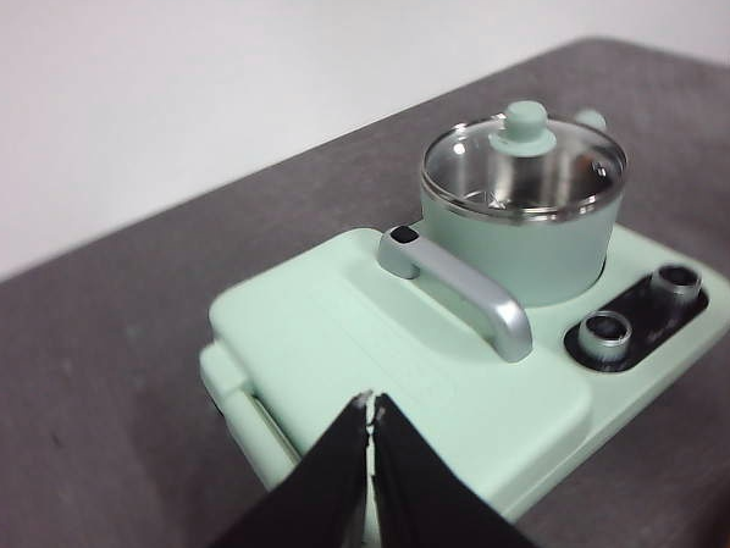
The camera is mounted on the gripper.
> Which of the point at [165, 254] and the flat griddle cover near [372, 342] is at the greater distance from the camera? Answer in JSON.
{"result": "point at [165, 254]"}
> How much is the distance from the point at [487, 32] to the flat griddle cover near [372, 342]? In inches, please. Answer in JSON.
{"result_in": 27.8}
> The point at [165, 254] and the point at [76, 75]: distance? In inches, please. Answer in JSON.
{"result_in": 8.3}
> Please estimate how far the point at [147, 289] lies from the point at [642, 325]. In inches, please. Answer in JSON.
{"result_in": 19.0}
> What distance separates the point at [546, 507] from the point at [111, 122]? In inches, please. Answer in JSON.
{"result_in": 23.3}
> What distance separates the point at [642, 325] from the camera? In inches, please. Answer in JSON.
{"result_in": 15.6}
